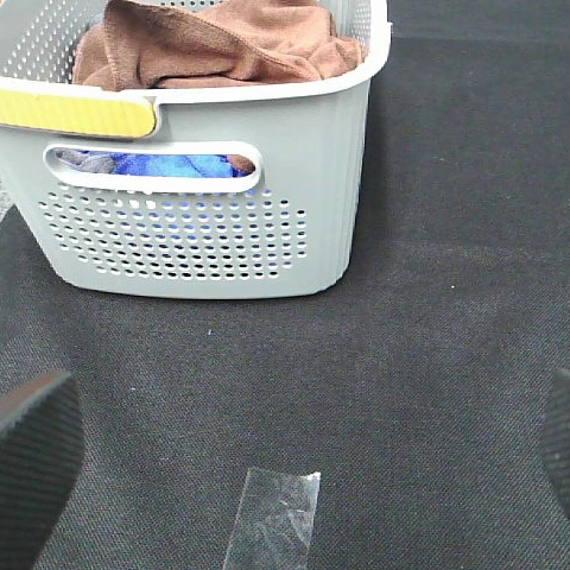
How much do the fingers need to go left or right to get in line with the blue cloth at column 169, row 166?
For the blue cloth at column 169, row 166: 8.8 centimetres left.
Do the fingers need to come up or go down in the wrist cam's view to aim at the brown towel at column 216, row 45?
Move up in the image.
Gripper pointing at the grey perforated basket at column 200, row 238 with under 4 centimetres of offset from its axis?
No
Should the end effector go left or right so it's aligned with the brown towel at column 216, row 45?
Easy: left.
